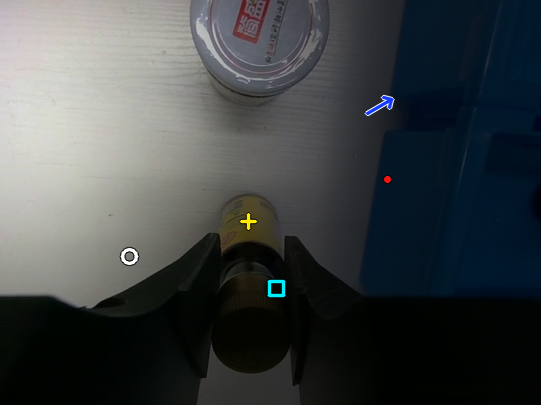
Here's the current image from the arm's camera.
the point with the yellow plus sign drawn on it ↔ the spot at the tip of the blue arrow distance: 15.3 centimetres
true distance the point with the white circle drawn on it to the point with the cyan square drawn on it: 17.5 centimetres
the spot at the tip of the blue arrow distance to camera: 25.0 centimetres
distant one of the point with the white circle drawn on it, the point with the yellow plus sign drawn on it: the point with the white circle drawn on it
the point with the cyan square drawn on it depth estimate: 12.5 centimetres
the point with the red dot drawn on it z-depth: 23.9 centimetres
